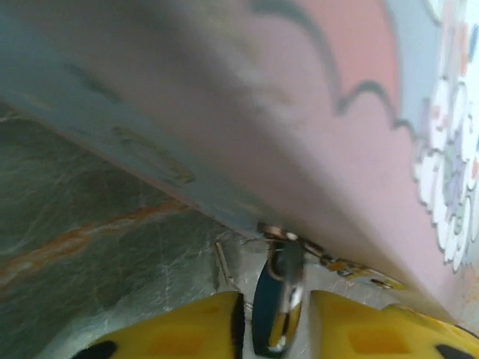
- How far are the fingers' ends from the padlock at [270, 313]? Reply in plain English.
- About 1.4 centimeters from the padlock at [270, 313].
